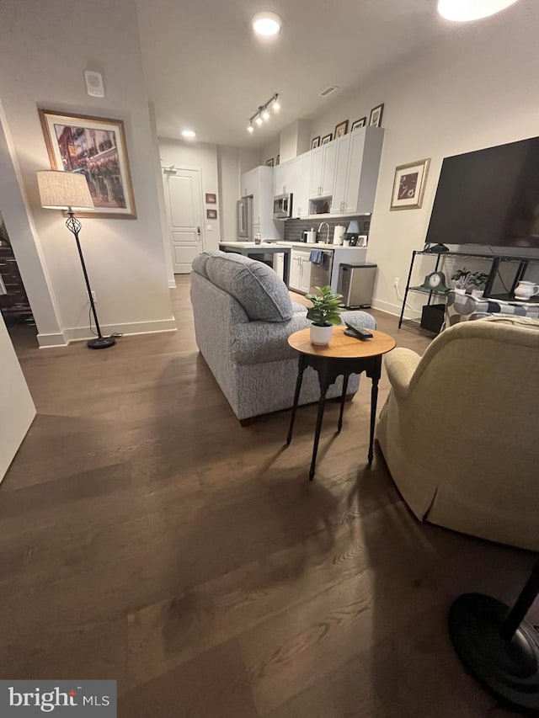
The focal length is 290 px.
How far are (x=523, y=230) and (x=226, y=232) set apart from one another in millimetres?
6275

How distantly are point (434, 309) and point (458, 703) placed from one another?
3.17 meters

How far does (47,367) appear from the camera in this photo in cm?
243

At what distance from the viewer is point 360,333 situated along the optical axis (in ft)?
4.50

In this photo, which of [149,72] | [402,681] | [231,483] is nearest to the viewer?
[402,681]

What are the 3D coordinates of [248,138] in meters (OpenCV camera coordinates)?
(-0.44, -4.75, 6.21)

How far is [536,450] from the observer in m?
0.82

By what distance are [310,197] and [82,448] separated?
16.4 ft

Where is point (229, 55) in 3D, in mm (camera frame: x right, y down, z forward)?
(-450, -3422, 3248)

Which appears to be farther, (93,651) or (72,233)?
(72,233)

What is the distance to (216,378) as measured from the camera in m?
2.13

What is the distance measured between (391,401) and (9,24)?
3.70 m

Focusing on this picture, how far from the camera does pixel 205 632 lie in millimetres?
853

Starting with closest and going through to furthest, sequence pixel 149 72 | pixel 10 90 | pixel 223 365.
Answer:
pixel 223 365, pixel 10 90, pixel 149 72

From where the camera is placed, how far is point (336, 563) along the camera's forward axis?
1038 mm

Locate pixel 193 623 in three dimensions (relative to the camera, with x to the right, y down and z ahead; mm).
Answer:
(-230, 800, 873)

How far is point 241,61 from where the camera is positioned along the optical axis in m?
3.35

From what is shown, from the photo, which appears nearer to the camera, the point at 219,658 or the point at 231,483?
the point at 219,658

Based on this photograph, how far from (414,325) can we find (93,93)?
3.89 meters

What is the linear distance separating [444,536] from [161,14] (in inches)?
177

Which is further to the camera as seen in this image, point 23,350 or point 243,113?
point 243,113

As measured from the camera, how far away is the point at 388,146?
12.2 feet

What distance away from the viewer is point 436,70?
301 centimetres
